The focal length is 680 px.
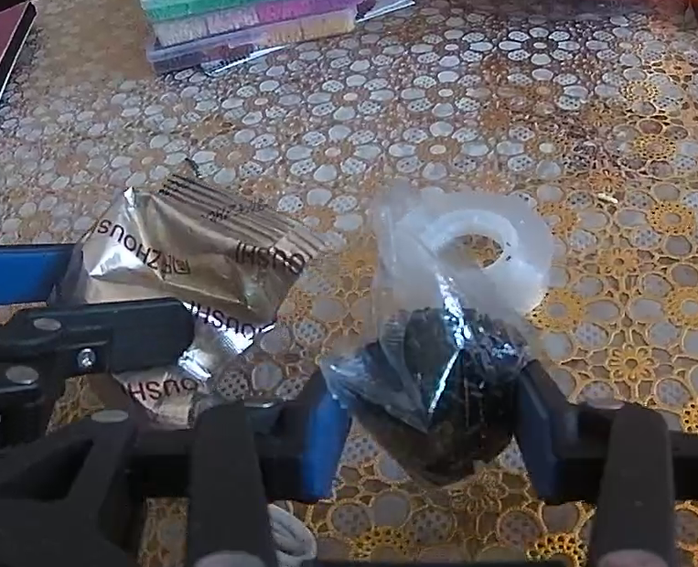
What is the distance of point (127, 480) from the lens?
8.3 centimetres

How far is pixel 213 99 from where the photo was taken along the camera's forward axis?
36.1cm

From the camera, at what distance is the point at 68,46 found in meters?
0.452

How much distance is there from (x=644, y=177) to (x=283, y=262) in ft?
0.534

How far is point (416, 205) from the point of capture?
0.260 metres

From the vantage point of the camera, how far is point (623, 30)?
343 millimetres

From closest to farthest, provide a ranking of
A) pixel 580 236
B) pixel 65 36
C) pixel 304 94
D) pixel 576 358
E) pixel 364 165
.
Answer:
pixel 576 358, pixel 580 236, pixel 364 165, pixel 304 94, pixel 65 36

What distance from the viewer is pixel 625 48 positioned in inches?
13.00

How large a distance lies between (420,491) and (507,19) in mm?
284

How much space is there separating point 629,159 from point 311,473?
0.754ft

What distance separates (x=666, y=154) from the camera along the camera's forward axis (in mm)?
270

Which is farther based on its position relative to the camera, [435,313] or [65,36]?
[65,36]

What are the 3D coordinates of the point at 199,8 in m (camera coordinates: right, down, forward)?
(-0.090, -0.156, 0.366)

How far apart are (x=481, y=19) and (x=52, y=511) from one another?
1.213 feet

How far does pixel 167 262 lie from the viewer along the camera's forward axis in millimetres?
198

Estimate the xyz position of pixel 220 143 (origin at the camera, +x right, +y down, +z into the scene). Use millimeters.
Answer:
(-65, -69, 331)

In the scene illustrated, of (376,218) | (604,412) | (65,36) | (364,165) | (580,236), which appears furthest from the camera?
(65,36)

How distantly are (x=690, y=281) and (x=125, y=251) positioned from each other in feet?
0.628

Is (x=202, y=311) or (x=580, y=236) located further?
(x=580, y=236)

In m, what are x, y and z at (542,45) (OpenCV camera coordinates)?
(0.103, -0.129, 0.343)

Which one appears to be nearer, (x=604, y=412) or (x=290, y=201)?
(x=604, y=412)

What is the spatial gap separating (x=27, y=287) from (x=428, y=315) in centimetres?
13.9

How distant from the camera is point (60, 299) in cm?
18.6
